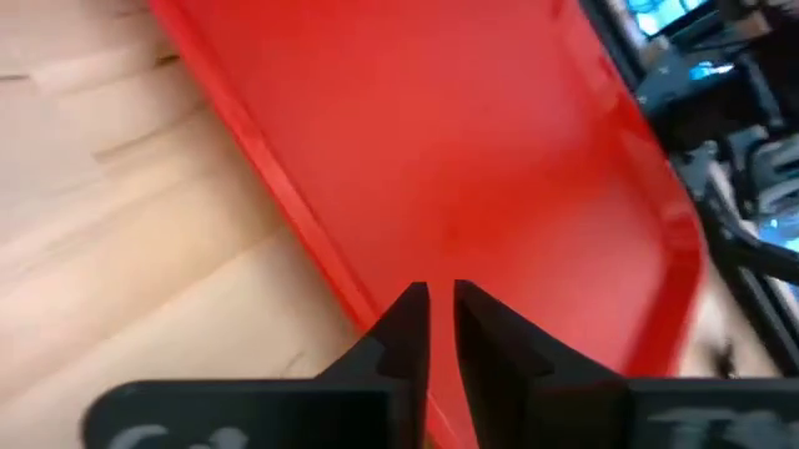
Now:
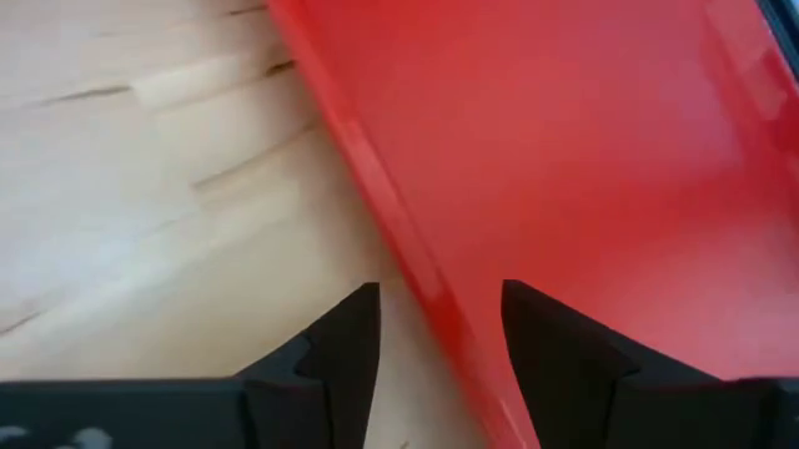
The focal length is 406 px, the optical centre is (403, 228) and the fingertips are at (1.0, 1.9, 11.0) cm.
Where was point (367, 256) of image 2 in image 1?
[257, 212]
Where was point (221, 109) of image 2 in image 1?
[115, 95]
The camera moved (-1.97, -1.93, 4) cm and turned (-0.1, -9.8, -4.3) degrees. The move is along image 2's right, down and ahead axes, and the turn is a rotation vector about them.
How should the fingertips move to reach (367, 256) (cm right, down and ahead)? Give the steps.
Same point in image 1: (257, 212)
Lens distortion: small
Without the rotation = (257, 212) rotated by (0.1, 9.8, 4.3) degrees = (333, 204)
Parallax in y = 204 - 256 = -52 px
Pixels from centre = 204 - 228 = -24 px
Depth = (focal length * move down - pixels from centre * move ahead) / parallax = (406 * (-1.93) - (-24) * 4) / (-52) = (-783.58 - (-96)) / (-52) = -687.58 / (-52) = 13.2 cm
Right of the camera = (x - centre x) * depth / focal length = (367 - 403) * 13.2 / 406 = -1.2 cm
Down from the camera = (y - centre y) * depth / focal length = (256 - 228) * 13.2 / 406 = 0.9 cm
From the fingertips = (right, down, depth) - fingertips = (-1.2, 0.9, 13.2) - (1.0, 1.9, 11.0) = (-2.2, -1.0, 2.2) cm
Would the fingertips close on that exact spot? no
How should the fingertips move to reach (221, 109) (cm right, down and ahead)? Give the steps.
Same point in image 1: (115, 95)
Lens distortion: small
Without the rotation = (115, 95) rotated by (0.1, 9.8, 4.3) degrees = (218, 90)
Parallax in y = 90 - 109 = -19 px
Pixels from centre = 90 - 228 = -138 px
Depth = (focal length * move down - pixels from centre * move ahead) / parallax = (406 * (-1.93) - (-138) * 4) / (-19) = (-783.58 - (-552)) / (-19) = -231.58 / (-19) = 12.2 cm
Right of the camera = (x - centre x) * depth / focal length = (221 - 403) * 12.2 / 406 = -5.5 cm
Down from the camera = (y - centre y) * depth / focal length = (109 - 228) * 12.2 / 406 = -3.6 cm
From the fingertips = (right, down, depth) - fingertips = (-5.5, -3.6, 12.2) - (1.0, 1.9, 11.0) = (-6.5, -5.5, 1.2) cm
Would the fingertips close on that exact spot? no
